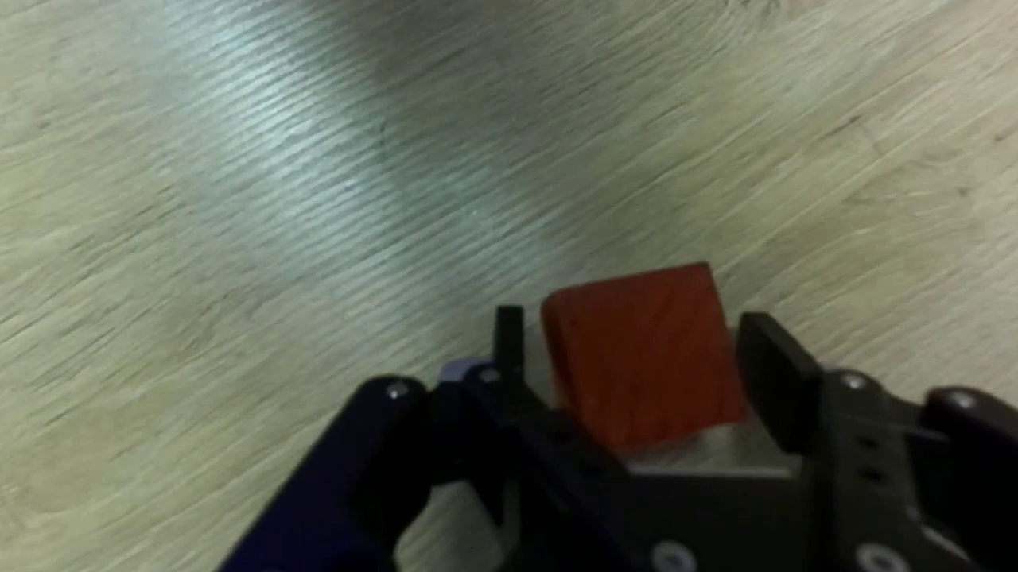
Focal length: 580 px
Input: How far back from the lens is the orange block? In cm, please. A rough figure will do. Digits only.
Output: 14
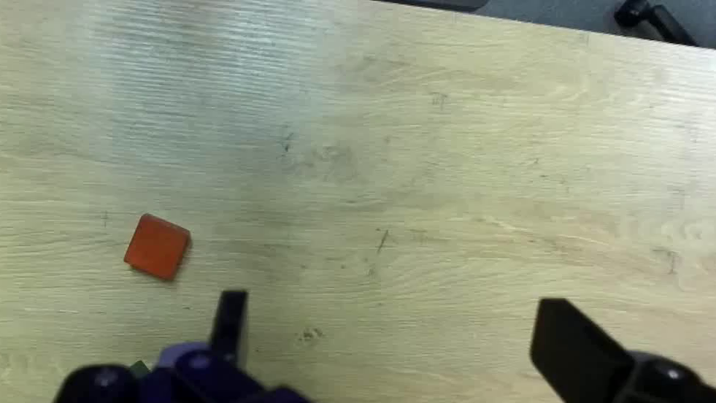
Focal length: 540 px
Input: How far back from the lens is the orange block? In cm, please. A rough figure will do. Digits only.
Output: 44
